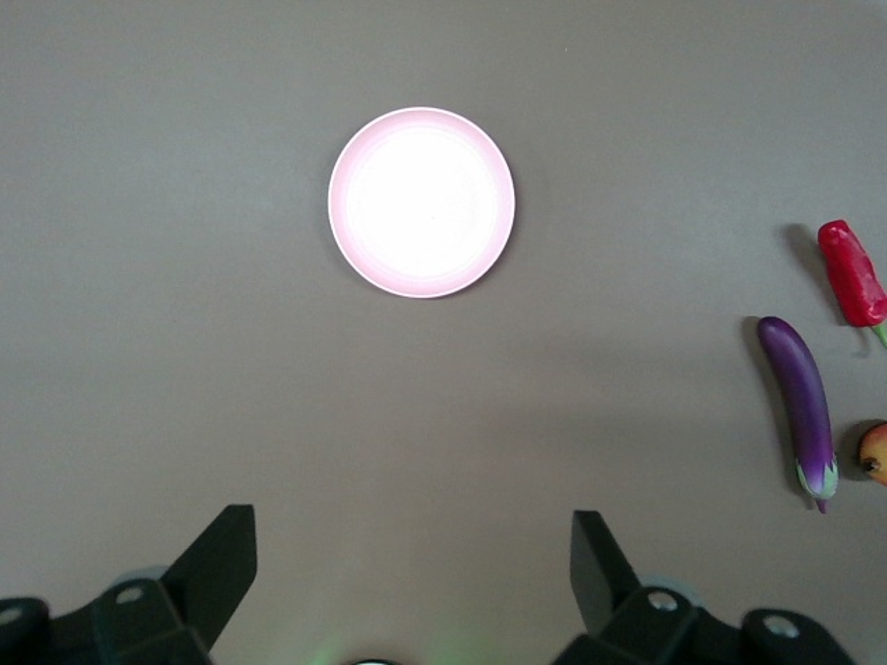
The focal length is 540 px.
Operator: Kindly provide the distance between the pink plate at (420, 186) and the purple eggplant at (793, 363). Use cm. Digits only.
Robot: 44.9
Operator: Tell me the width of the pink plate in the real world. Use cm. Digits only.
Robot: 19.6
Operator: Where along the depth axis is the pink plate, counting from the camera in cm? Digits only.
Robot: 58.1
